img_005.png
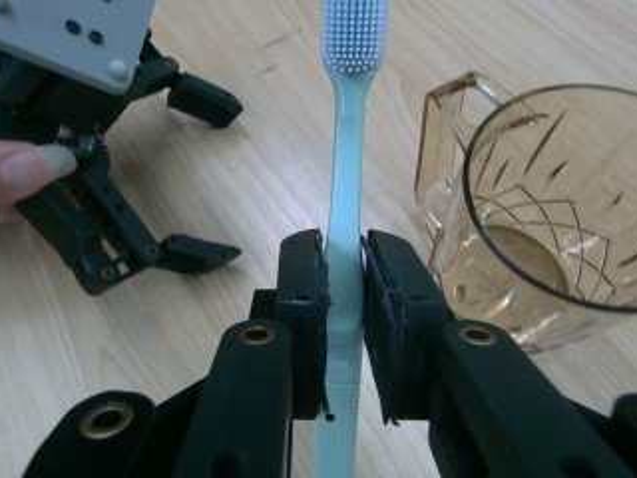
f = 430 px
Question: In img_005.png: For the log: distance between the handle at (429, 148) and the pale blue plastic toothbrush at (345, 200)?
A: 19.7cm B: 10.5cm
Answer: B

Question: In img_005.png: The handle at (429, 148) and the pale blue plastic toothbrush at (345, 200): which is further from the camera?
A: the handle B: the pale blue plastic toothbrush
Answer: A

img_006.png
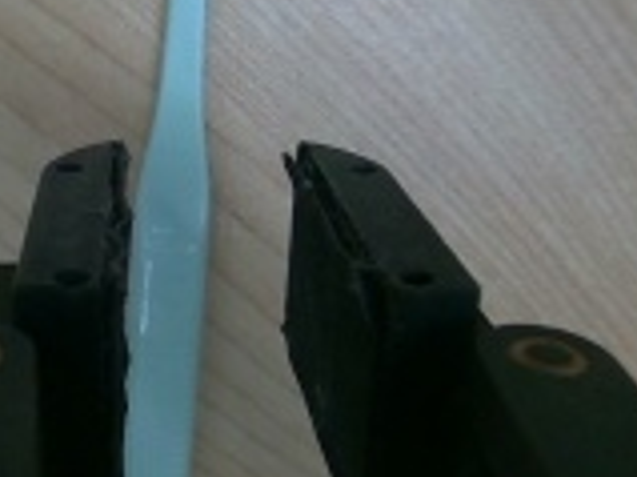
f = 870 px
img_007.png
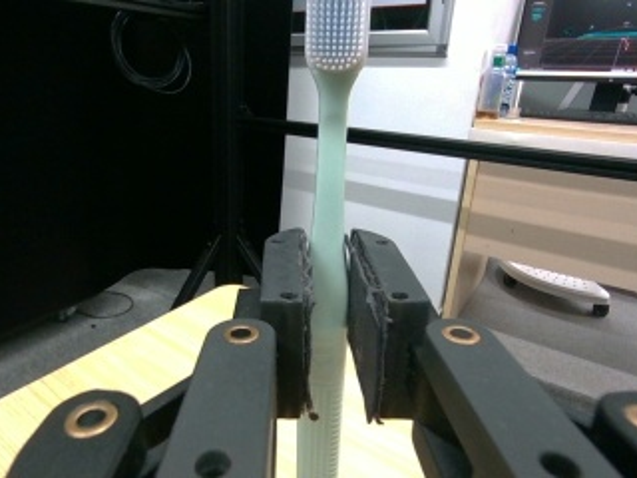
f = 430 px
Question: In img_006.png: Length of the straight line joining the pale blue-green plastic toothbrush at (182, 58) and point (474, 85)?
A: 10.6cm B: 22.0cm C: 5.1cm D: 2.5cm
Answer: C

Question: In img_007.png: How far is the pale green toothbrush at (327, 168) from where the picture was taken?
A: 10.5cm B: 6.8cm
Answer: A

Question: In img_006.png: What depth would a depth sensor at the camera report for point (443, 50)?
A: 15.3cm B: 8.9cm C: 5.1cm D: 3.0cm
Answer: A

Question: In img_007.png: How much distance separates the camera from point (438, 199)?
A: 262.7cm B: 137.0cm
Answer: B

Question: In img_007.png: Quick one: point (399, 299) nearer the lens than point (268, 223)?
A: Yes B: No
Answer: A

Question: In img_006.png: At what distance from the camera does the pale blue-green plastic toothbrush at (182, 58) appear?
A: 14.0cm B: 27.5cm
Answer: A

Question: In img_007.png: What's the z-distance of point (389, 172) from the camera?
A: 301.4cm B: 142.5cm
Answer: B

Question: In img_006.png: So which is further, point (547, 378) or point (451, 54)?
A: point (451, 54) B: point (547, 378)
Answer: A

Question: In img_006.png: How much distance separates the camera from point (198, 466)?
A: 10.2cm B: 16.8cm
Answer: B

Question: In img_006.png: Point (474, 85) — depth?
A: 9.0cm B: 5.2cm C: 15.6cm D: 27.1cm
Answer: C

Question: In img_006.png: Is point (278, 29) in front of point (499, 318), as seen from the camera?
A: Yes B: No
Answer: A

